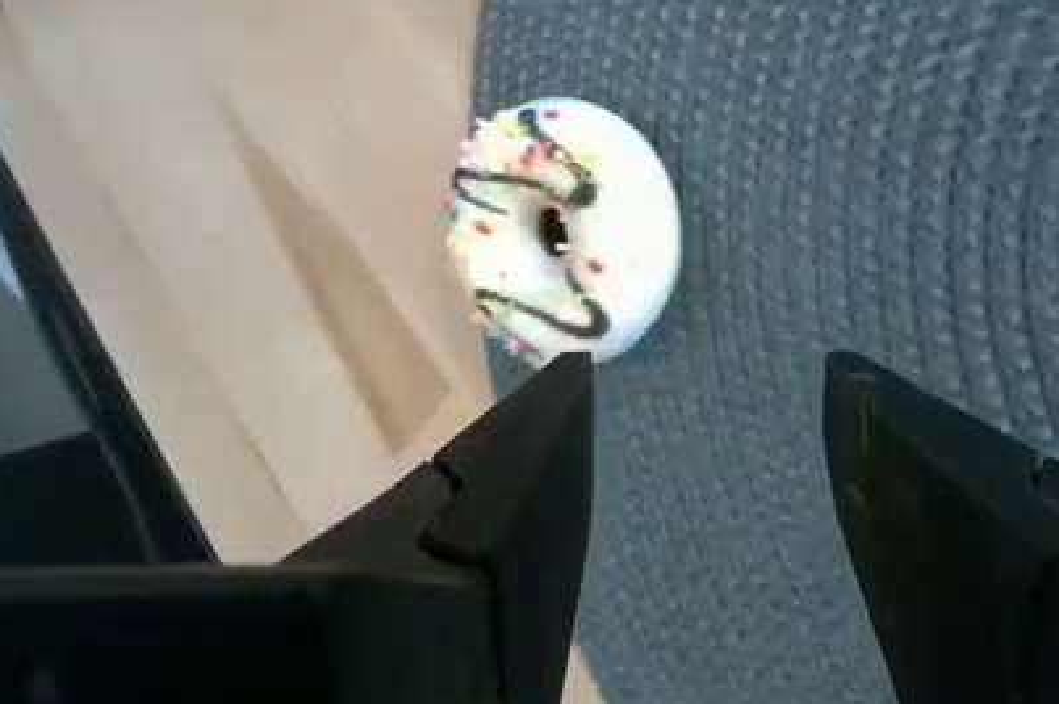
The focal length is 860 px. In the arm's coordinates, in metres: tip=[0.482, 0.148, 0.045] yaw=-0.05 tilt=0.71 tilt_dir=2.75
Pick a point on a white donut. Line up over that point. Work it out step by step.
White donut: pixel (561, 229)
Where the gripper would land: (857, 325)
Gap right in the picture ≈ -0.064 m
Gap up in the picture ≈ 0.011 m
Picture right, in the arm's axes = (cos(yaw), sin(yaw)) = (cos(-0.05), sin(-0.05)) = (0.999, -0.050)
Picture up, in the arm's axes = (-sin(yaw), cos(yaw)) = (0.050, 0.999)
Move = gap right × picture right + gap up × picture up = -0.064 × (0.999, -0.050) + 0.011 × (0.050, 0.999) = (-0.063, 0.014) m
Goal = tip + move = (0.482, 0.148) + (-0.063, 0.014) = (0.419, 0.162) m
Distance to move = √((-0.063)² + 0.014²) = 0.065 m
Already lined up (within 0.02 m)? 0.065 ≥ 0.02, so no
